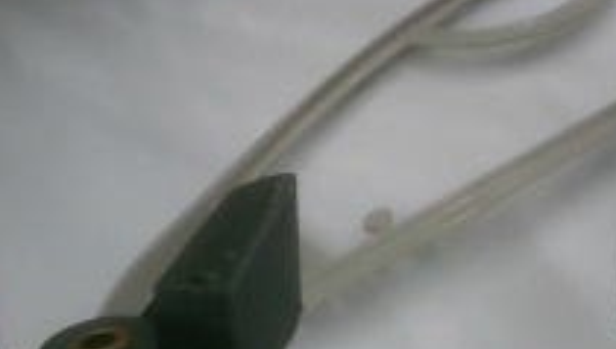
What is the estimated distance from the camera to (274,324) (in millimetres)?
86

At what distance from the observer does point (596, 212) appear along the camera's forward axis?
20.9cm

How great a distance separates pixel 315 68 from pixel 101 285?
4.70 inches

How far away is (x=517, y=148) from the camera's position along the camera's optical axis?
23.2 centimetres

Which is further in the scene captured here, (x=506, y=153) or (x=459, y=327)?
(x=506, y=153)

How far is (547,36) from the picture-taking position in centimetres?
25.5

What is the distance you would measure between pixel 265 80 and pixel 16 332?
0.435 feet

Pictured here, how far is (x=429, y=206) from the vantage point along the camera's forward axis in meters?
0.225

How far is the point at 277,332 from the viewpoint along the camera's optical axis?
0.087 metres

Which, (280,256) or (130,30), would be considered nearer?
(280,256)

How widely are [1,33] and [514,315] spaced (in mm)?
277

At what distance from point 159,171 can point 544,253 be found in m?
0.151

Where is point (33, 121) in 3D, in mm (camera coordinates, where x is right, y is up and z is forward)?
(-117, 23, 296)

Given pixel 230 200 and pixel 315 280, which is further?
pixel 315 280

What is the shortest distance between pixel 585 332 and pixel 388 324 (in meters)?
0.062

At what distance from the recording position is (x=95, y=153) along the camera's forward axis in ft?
0.911

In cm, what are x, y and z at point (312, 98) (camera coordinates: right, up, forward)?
(0.3, 3.0, 25.4)

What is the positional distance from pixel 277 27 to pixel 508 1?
10.5 cm

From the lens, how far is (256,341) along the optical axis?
0.258ft

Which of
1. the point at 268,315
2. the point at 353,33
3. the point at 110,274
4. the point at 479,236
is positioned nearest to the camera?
the point at 268,315

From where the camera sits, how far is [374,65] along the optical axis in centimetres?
25.8

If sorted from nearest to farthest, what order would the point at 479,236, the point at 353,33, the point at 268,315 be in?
the point at 268,315 < the point at 479,236 < the point at 353,33

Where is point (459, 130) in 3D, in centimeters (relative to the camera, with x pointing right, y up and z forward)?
(5.9, 1.7, 24.2)
